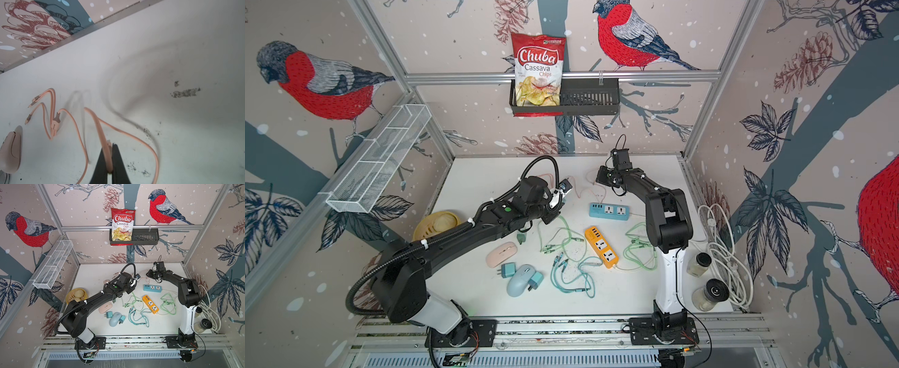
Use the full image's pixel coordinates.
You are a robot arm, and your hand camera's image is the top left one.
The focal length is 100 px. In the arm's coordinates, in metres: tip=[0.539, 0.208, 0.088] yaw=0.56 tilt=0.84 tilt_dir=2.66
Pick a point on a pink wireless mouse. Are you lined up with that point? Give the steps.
Pink wireless mouse: pixel (10, 154)
Where the gripper would land if lowered straight down: (133, 137)
Error right in the image ≈ -0.358 m
Error up in the image ≈ -0.072 m
Image right, in the arm's axes = (cos(yaw), sin(yaw)) = (cos(0.56), sin(0.56)) = (0.847, 0.531)
Image up, in the arm's axes = (-sin(yaw), cos(yaw)) = (-0.531, 0.847)
Move = error right × image right + error up × image up = -0.358 × (0.847, 0.531) + (-0.072) × (-0.531, 0.847) = (-0.265, -0.251) m
Target = tip + move = (0.539, 0.208) + (-0.265, -0.251) = (0.274, -0.043) m
Distance to move = √((-0.265)² + (-0.251)²) = 0.365 m
Lined up (within 0.02 m)? 0.365 ≥ 0.02, so no
